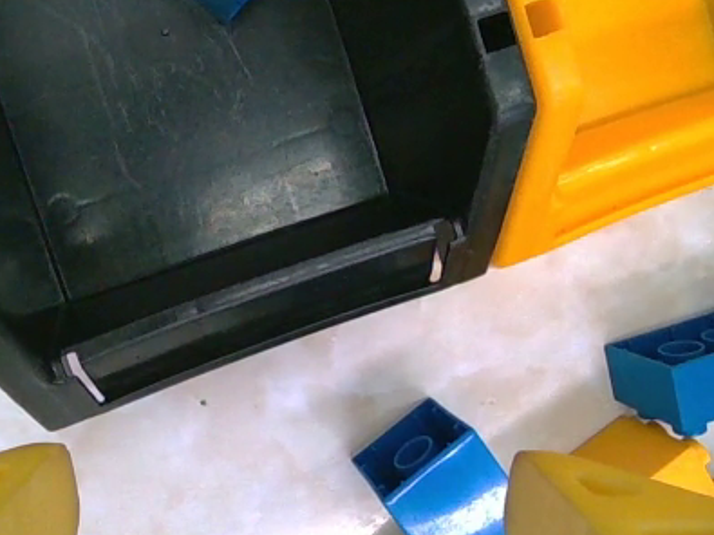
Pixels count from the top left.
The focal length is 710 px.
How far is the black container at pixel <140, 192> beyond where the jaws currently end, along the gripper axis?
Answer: 11.6 cm along the approach axis.
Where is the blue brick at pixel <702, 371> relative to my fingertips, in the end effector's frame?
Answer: It's 11.8 cm right, 5.5 cm down and 9.5 cm forward.
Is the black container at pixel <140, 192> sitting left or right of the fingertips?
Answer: Left!
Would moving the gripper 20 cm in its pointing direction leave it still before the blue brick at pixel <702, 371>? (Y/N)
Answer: N
